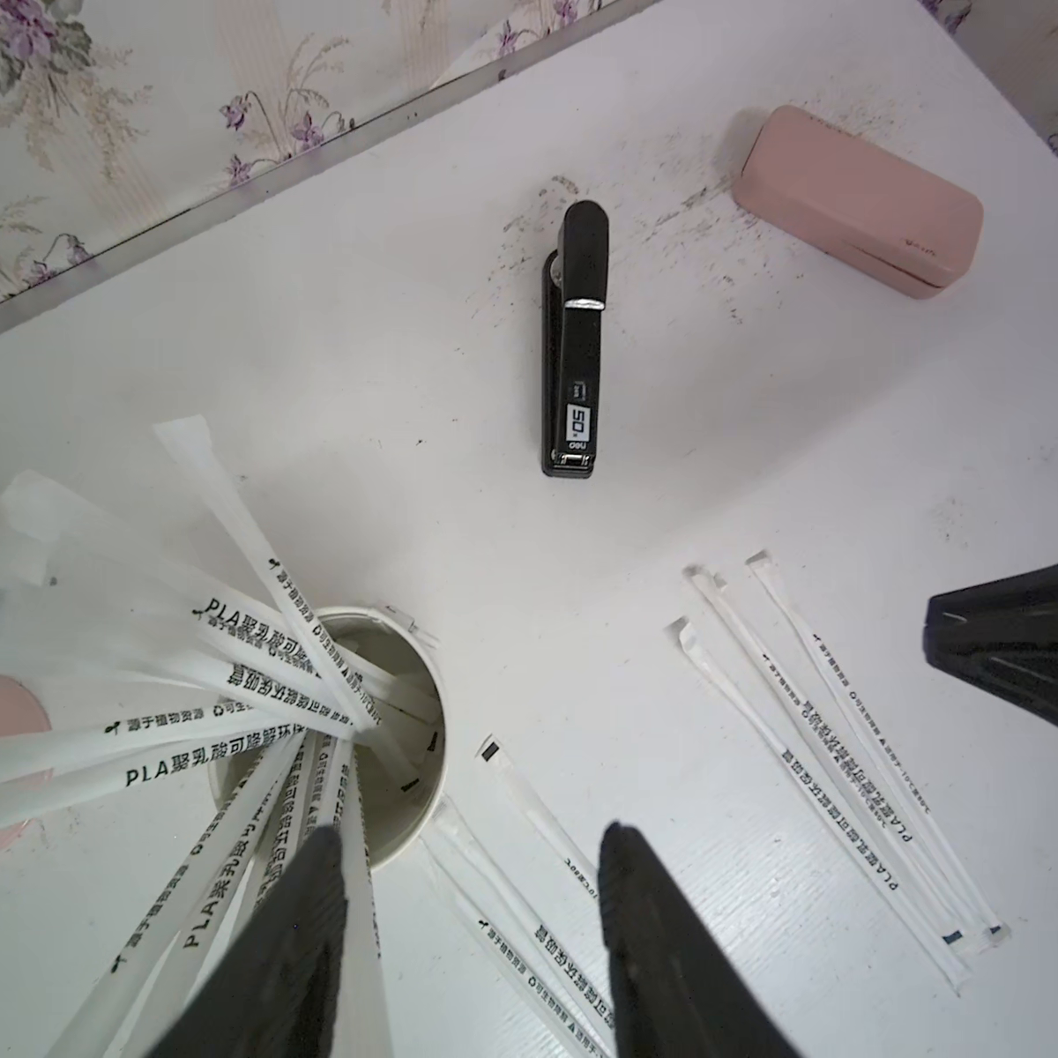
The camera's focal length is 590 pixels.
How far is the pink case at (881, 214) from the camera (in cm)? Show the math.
True span ~ 16.3 cm
Endpoints: (753, 148), (971, 260)
Span in the image = sqrt((971 - 753)**2 + (260 - 148)**2) = 245 px
Depth = focal length * true span / span in the image = 590 * 16.3 / 245 = 39.3 cm
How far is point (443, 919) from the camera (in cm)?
32.0
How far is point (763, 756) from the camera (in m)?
0.351
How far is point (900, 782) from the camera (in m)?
0.352
